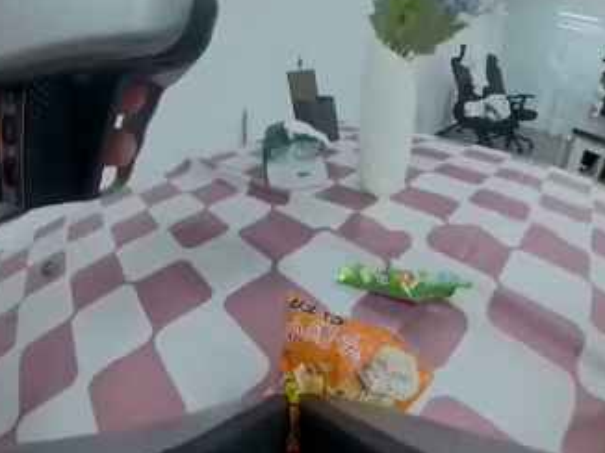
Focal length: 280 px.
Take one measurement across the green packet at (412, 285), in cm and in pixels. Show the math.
Actual size ≈ 10.0 cm
Endpoints: (335, 275), (456, 291)
Size in the image = √((456 - 335)² + (291 - 275)²) = 122 px
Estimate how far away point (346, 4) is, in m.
1.324
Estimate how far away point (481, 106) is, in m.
2.081
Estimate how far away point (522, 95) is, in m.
2.485
